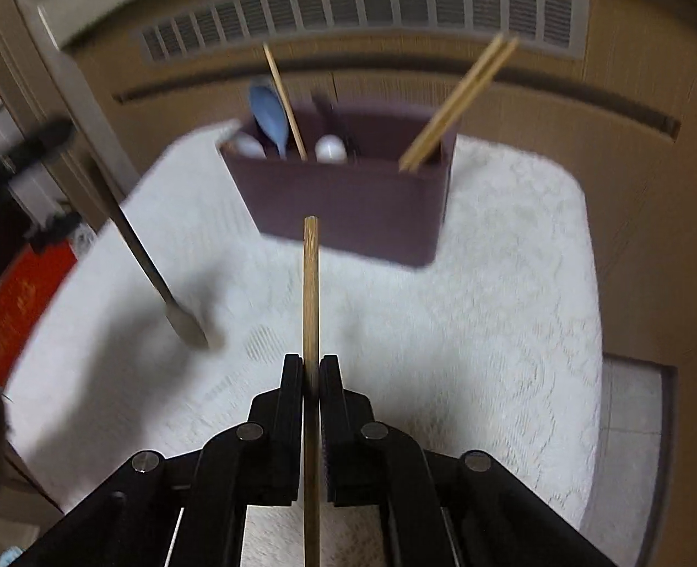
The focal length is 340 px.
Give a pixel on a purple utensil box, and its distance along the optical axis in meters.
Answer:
(356, 199), 0.255 meters

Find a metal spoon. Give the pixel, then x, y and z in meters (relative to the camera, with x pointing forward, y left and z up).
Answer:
(186, 326), at (0.277, 0.144, -0.039)

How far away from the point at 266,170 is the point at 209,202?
0.531 feet

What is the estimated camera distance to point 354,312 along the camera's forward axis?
27.7 centimetres

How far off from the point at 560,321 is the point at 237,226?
33.3 centimetres

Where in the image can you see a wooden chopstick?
(310, 299)

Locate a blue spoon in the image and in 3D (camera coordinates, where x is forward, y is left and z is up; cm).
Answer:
(268, 113), at (29.0, 7.3, 16.2)

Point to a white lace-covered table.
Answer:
[504,287]

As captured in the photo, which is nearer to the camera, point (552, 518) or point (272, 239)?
point (552, 518)

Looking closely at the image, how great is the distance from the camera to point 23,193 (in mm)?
1152

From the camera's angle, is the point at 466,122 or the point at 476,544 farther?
the point at 466,122

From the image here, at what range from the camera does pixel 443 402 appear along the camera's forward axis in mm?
226

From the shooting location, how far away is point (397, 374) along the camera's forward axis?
0.796 feet

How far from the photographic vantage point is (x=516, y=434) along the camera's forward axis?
0.204m

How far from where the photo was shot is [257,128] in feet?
0.964

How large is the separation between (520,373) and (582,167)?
293 millimetres

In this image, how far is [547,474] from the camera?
181 millimetres

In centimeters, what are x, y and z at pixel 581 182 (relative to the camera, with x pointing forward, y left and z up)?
(35.6, -31.2, 12.7)

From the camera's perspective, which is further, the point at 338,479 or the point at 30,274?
the point at 30,274

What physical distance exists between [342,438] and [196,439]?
205 mm

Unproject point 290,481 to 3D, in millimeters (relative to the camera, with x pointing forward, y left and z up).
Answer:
(67, 12, -45)

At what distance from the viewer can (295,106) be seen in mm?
287
